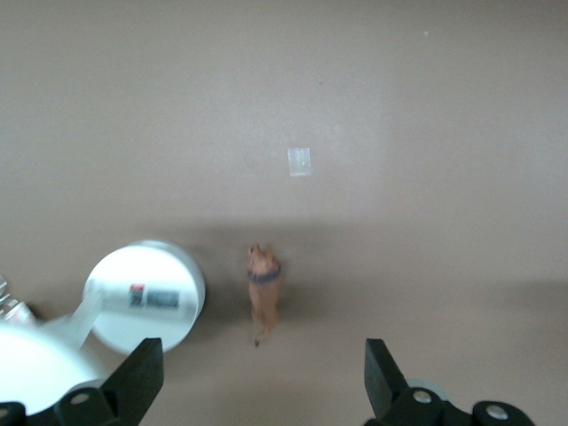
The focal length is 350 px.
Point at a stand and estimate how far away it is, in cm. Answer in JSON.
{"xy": [146, 295], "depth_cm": 36.4}
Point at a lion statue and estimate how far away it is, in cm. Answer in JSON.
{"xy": [264, 295], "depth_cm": 34.5}
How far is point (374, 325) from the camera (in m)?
0.404
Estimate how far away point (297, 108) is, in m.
0.373
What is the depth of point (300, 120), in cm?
37.4
